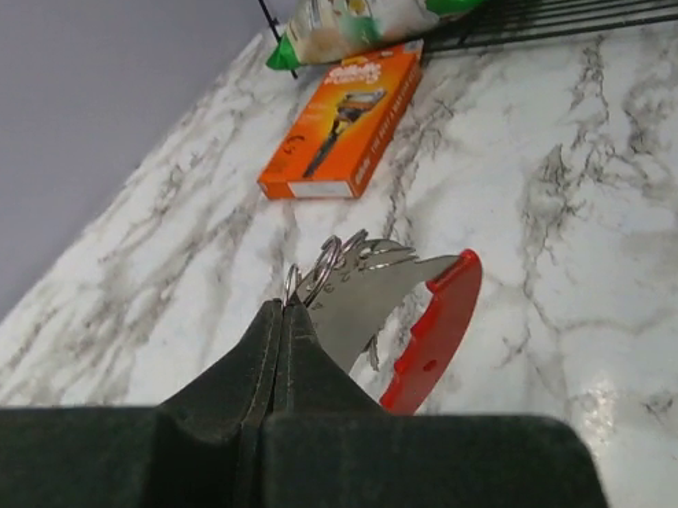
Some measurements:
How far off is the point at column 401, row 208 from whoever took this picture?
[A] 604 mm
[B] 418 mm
[B] 418 mm
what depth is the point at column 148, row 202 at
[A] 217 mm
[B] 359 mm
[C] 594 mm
[C] 594 mm
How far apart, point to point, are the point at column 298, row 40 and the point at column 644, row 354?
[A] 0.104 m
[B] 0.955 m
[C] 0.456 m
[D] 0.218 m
[C] 0.456 m
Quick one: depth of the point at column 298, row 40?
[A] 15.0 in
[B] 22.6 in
[B] 22.6 in
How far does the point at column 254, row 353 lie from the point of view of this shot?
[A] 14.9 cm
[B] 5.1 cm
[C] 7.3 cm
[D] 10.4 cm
[D] 10.4 cm
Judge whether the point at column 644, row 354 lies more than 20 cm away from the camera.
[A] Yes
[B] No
[A] Yes
